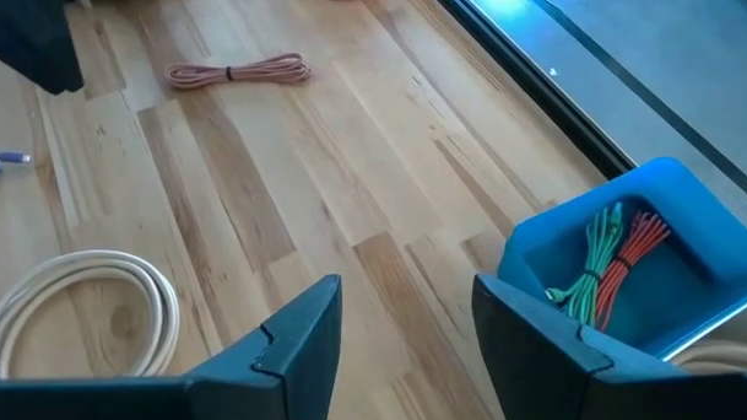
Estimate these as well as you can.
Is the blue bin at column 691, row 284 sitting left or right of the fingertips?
right

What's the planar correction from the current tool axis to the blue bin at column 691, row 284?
0.278 meters right; 0.124 meters down

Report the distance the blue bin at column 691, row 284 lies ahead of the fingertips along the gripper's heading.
0.223 meters

